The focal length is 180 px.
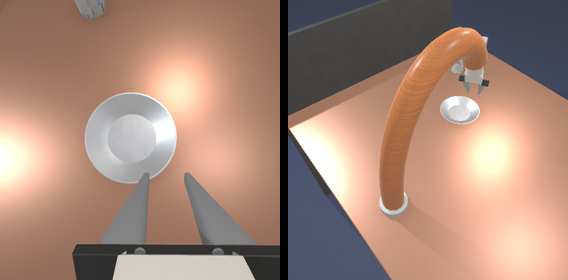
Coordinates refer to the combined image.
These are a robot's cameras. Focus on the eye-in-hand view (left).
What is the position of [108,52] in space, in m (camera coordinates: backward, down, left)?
(-0.365, -0.171, 0.060)

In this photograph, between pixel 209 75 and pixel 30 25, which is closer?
pixel 209 75

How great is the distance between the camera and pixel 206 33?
357 millimetres

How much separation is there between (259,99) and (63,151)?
381 mm

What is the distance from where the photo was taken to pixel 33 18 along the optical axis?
383 mm

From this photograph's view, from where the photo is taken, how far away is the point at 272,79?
339mm

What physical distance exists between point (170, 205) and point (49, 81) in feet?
1.069

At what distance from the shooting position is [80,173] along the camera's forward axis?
13.49 inches

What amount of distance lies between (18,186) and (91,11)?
1.147ft

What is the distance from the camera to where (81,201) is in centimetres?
33.7

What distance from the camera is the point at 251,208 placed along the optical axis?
1.038ft

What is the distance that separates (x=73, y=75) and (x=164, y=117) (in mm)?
197

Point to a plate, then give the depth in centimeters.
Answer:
[130,137], 34.0 centimeters

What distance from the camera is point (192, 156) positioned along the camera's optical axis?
1.092 feet

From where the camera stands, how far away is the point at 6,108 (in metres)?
0.365

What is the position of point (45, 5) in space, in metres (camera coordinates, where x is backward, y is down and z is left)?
(-0.385, -0.272, 0.190)
